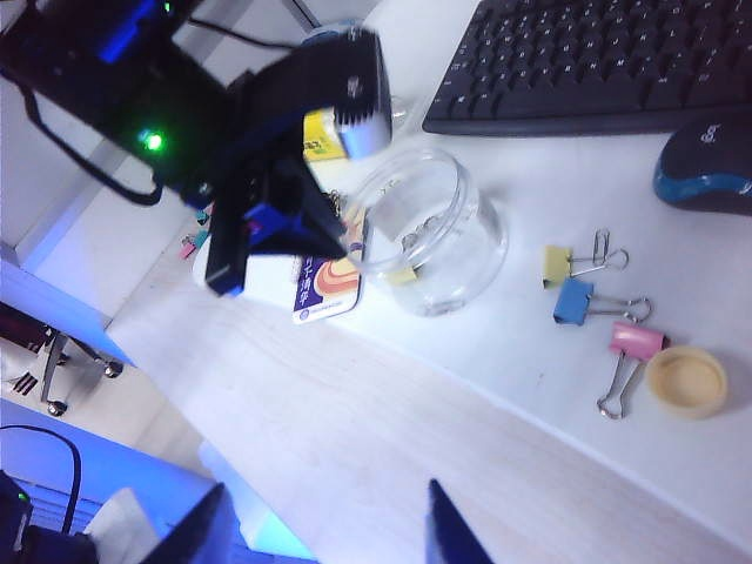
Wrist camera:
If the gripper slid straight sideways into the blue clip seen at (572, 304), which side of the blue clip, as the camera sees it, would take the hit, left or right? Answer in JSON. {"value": "left"}
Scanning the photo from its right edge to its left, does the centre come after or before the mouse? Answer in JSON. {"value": "after"}
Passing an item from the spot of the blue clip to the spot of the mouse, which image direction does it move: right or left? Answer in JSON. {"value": "right"}
